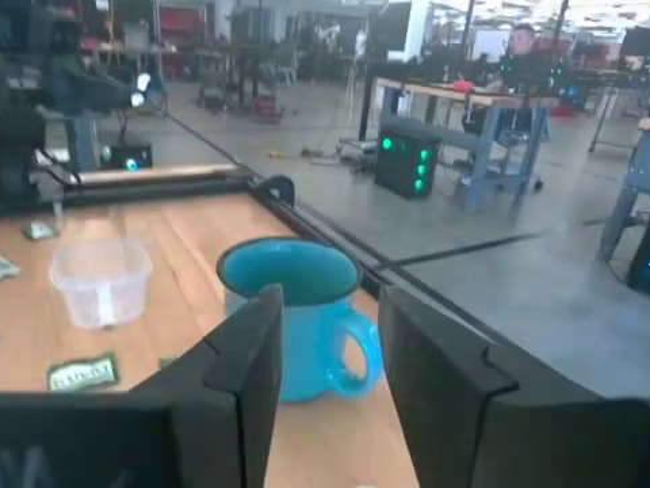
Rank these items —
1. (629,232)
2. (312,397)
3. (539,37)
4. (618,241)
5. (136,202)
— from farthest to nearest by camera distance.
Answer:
1. (539,37)
2. (629,232)
3. (618,241)
4. (136,202)
5. (312,397)

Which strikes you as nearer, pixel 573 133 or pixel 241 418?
pixel 241 418

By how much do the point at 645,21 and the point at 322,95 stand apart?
312.6cm

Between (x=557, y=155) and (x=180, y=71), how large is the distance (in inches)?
179.47

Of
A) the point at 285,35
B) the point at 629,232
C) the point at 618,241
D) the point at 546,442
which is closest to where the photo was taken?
the point at 546,442

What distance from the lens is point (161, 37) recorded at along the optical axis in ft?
16.269

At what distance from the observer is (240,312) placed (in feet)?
0.292

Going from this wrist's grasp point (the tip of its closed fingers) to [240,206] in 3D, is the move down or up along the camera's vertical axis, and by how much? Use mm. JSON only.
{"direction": "up", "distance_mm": 81}

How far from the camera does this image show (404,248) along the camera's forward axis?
275.5cm

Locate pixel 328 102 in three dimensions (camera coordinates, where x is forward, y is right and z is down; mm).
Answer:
(5185, 29, -1660)

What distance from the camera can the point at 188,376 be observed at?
63 mm

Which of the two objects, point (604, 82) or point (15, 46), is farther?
point (604, 82)

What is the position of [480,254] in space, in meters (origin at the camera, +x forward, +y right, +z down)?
(2.765, 0.936, 0.062)

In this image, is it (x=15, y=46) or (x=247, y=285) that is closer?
(x=247, y=285)

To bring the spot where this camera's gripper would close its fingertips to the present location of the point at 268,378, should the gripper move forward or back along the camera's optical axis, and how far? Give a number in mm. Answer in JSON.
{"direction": "back", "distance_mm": 27}

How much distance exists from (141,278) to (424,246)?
2530 millimetres

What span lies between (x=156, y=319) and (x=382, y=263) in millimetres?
2171

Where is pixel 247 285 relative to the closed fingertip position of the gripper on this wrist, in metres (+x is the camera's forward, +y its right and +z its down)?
(0.255, -0.067, 0.016)

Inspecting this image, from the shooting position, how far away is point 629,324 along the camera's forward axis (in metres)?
2.177

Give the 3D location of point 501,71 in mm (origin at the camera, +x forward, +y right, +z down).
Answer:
(3667, 1419, -1396)

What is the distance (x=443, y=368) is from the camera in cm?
7.3

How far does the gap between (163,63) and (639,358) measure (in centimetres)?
528.3

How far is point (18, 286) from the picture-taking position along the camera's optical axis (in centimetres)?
44.3

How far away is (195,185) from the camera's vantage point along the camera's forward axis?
0.766 m

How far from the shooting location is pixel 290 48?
5.123m

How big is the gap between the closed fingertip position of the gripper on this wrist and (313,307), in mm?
197

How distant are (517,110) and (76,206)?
3.684 metres
